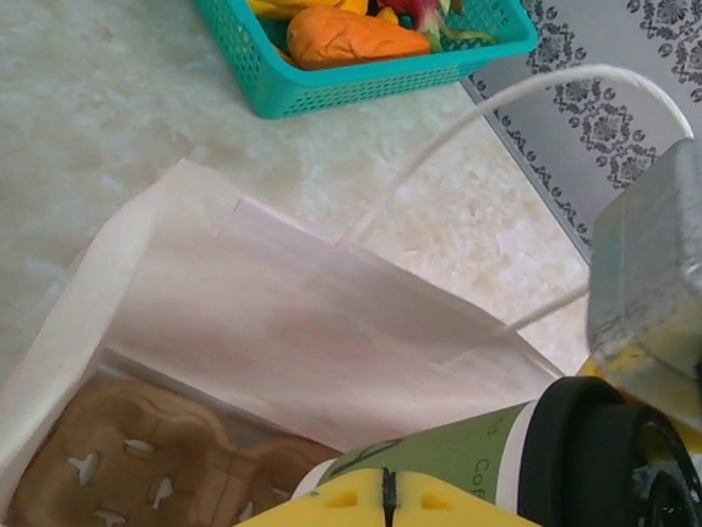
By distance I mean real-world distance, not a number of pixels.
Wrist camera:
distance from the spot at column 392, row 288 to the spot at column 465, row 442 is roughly 0.083 m
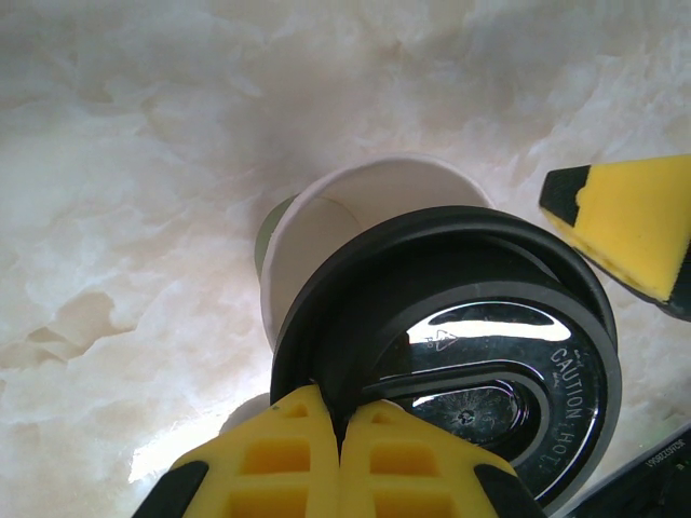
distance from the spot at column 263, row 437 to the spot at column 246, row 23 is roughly 0.207 m
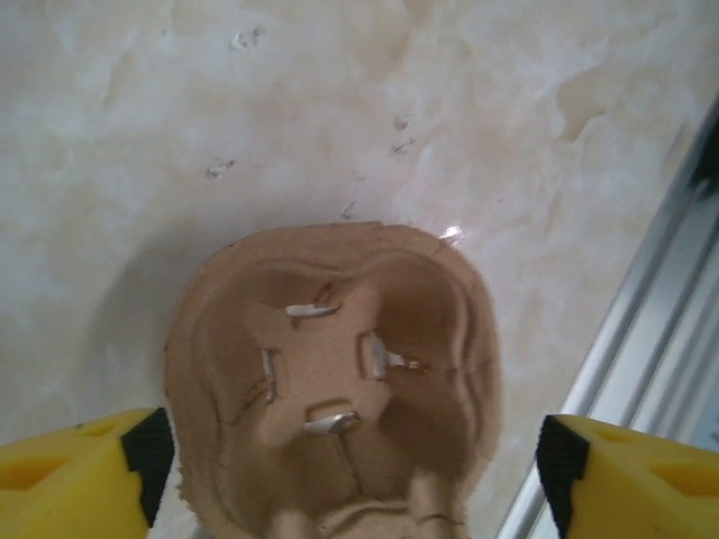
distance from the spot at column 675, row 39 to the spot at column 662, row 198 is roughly 0.088 m
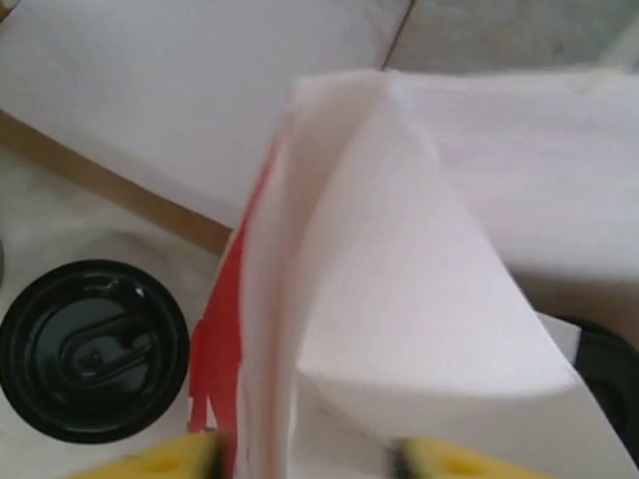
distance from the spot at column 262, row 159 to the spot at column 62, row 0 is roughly 0.148 m
